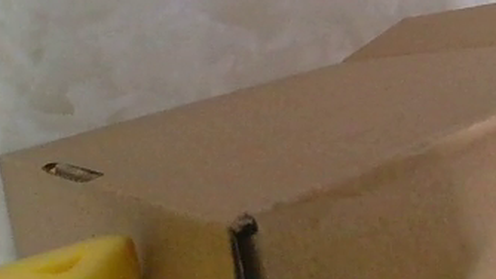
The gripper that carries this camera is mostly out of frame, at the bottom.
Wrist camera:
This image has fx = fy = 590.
the box seen at 331,220 from fingertips, gripper axes: Right by 0.0 cm, up by 1.4 cm, back by 0.4 cm
